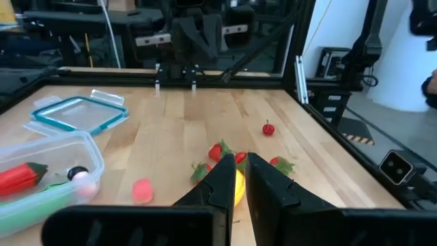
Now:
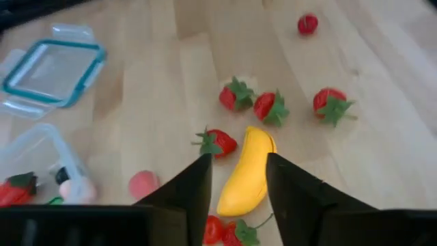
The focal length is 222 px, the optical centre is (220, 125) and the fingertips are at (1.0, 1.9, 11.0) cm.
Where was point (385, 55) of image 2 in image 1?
[311, 153]
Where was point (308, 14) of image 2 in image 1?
[269, 124]
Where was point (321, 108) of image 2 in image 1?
[275, 165]
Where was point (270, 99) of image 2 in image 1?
[244, 155]
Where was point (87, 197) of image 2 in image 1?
[94, 188]
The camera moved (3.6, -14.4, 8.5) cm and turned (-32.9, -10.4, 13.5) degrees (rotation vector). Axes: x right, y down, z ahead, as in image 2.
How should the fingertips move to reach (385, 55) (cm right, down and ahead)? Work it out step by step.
Same point in image 1: (311, 153)
Lens distortion: small
Corrected for the turn = (311, 153) rotated by (32.9, 10.4, -13.5) degrees = (368, -21)
Shift in y = -21 − 55 = -76 px
Pixels from centre = -21 − 125 = -146 px
Depth = (focal length × move down − pixels from centre × move ahead) / shift = (222 × (-14.4) − (-146) × 8.5) / (-76) = (-3196.8 − (-1241)) / (-76) = -1955.8 / (-76) = 25.7 cm
Right of the camera ≈ 19.4 cm
Down from the camera ≈ -8.2 cm
Offset = (right, down, depth) − fingertips = (19.4, -8.2, 25.7) − (1.0, 1.9, 11.0) = (18.4, -10.1, 14.7) cm
If I closed now, would that point be between the fingertips? no
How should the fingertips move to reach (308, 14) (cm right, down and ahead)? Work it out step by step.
Same point in image 1: (269, 124)
Lens distortion: small
Corrected for the turn = (269, 124) rotated by (32.9, 10.4, -13.5) degrees = (310, -47)
Shift in y = -47 − 14 = -61 px
Pixels from centre = -47 − 125 = -172 px
Depth = (focal length × move down − pixels from centre × move ahead) / shift = (222 × (-14.4) − (-172) × 8.5) / (-61) = (-3196.8 − (-1462)) / (-61) = -1734.8 / (-61) = 28.4 cm
Right of the camera ≈ 11.4 cm
Down from the camera ≈ -14.3 cm
Offset = (right, down, depth) − fingertips = (11.4, -14.3, 28.4) − (1.0, 1.9, 11.0) = (10.4, -16.2, 17.4) cm
If I closed now, would that point be between the fingertips? no
